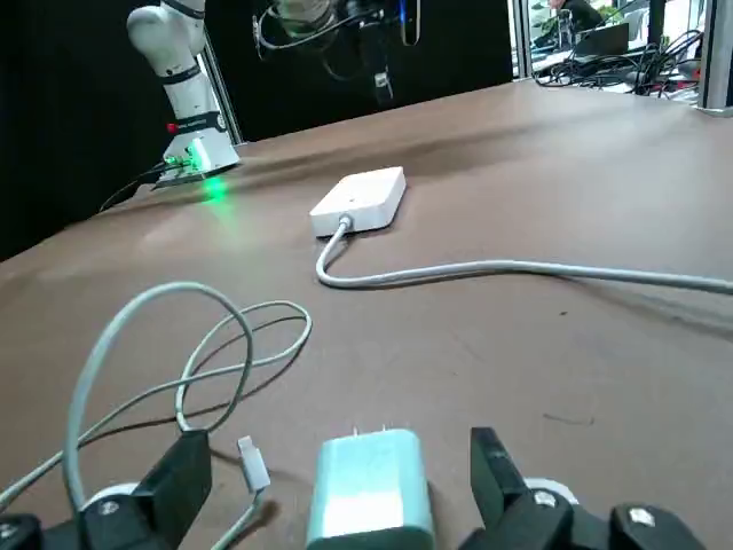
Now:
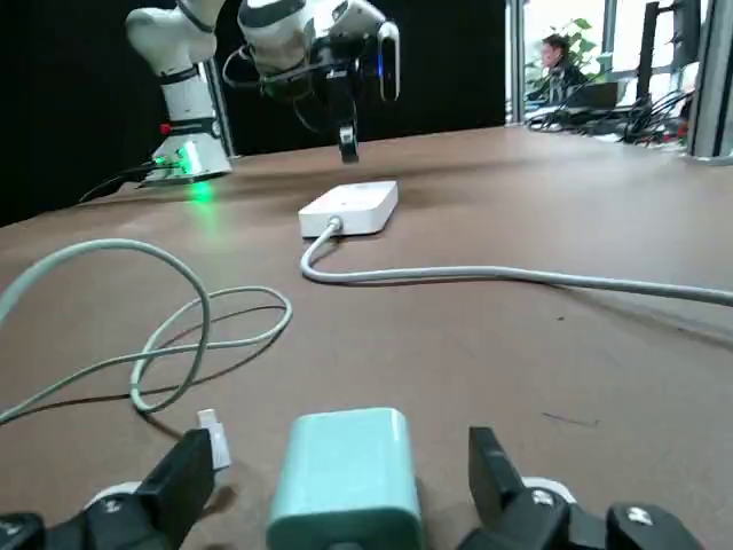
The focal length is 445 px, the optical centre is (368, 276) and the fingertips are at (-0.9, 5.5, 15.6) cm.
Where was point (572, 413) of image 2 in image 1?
[571, 412]
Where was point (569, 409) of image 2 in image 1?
[569, 409]
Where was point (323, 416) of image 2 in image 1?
[345, 440]
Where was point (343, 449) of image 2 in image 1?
[364, 473]
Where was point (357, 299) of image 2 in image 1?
[372, 304]
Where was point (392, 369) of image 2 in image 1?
[406, 379]
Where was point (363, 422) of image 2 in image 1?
[380, 444]
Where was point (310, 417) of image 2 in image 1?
[334, 442]
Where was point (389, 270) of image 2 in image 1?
[400, 272]
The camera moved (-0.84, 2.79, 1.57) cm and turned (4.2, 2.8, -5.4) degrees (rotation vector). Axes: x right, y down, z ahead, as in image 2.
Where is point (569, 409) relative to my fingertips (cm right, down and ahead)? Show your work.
Same point in image 1: (569, 409)
Lens distortion: small
Corrected for the turn = (569, 409) rotated by (-4.2, -2.8, 5.4) degrees = (533, 460)
Parallax in y = 460 - 409 = 51 px
Pixels from centre = 460 - 276 = 184 px
Depth = (focal length * move down - pixels from centre * move ahead) / parallax = (445 * 2.79 - 184 * 1.57) / 51 = (1241.55 - 288.88) / 51 = 952.67 / 51 = 18.7 cm
Right of the camera = (x - centre x) * depth / focal length = (569 - 368) * 18.7 / 445 = 8.4 cm
Down from the camera = (y - centre y) * depth / focal length = (409 - 276) * 18.7 / 445 = 5.6 cm
Offset = (right, down, depth) - fingertips = (8.4, 5.6, 18.7) - (-0.9, 5.5, 15.6) = (9.3, 0.1, 3.1) cm
Between the fingers? no
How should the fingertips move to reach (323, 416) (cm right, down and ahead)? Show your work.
Same point in image 1: (345, 440)
Lens distortion: small
Corrected for the turn = (345, 440) rotated by (-4.2, -2.8, 5.4) degrees = (305, 475)
Parallax in y = 475 - 416 = 59 px
Pixels from centre = 475 - 276 = 199 px
Depth = (focal length * move down - pixels from centre * move ahead) / parallax = (445 * 2.79 - 199 * 1.57) / 59 = (1241.55 - 312.43) / 59 = 929.12 / 59 = 15.7 cm
Right of the camera = (x - centre x) * depth / focal length = (323 - 368) * 15.7 / 445 = -1.6 cm
Down from the camera = (y - centre y) * depth / focal length = (416 - 276) * 15.7 / 445 = 4.9 cm
Offset = (right, down, depth) - fingertips = (-1.6, 4.9, 15.7) - (-0.9, 5.5, 15.6) = (-0.7, -0.6, 0.1) cm
Between the fingers? yes
